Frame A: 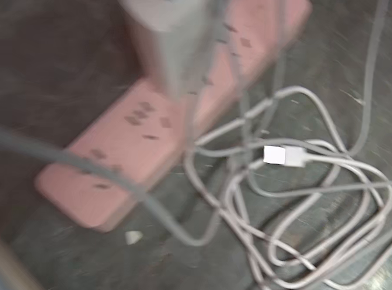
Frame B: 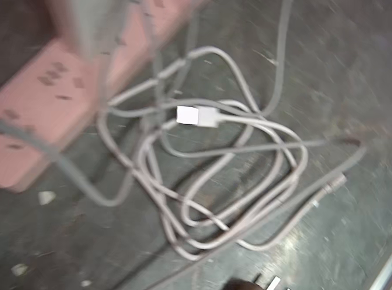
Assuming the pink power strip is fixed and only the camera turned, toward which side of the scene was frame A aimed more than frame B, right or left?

left

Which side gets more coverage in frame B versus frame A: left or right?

right

